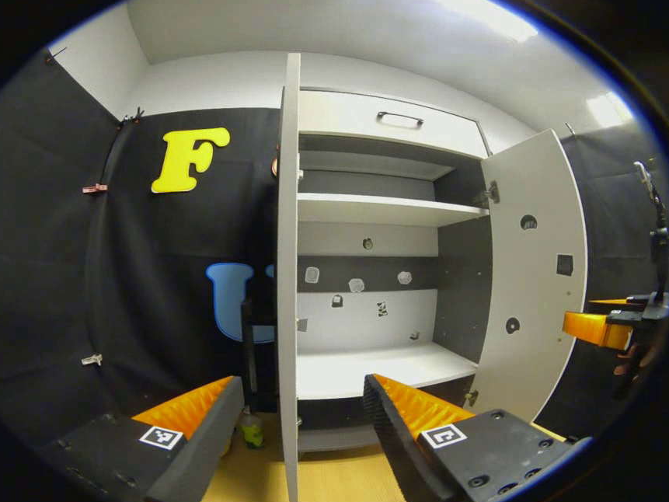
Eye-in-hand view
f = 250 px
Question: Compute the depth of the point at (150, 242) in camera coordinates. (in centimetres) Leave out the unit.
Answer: 66.6

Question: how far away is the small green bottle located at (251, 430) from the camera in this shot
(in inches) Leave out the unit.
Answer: 20.1

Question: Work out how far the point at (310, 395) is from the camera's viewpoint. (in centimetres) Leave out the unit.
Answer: 38.1

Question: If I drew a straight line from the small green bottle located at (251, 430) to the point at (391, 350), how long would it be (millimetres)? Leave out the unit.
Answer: 506

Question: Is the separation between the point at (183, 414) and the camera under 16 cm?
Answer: Yes.

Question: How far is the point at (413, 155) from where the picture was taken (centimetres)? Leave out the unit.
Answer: 54.0

